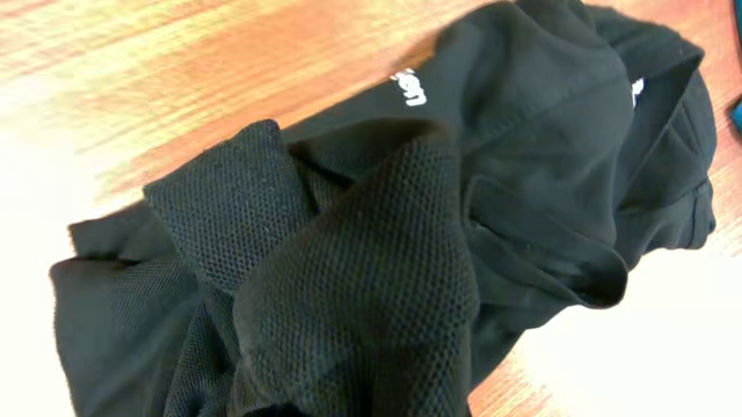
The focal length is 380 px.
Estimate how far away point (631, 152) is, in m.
0.239
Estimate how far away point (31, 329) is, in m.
0.164
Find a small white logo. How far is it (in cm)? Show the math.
Position in the image: (406, 79)
Edges: (401, 72), (420, 105)
Apparent size = sqrt((420 - 401)**2 + (105 - 72)**2) = 38 px
True size ~ 1.9 cm
Depth = focal length * true size / apparent size = 380 * 1.9 / 38 = 19.0 cm
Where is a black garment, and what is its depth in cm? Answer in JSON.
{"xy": [331, 270], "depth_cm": 7.1}
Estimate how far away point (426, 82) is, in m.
0.189
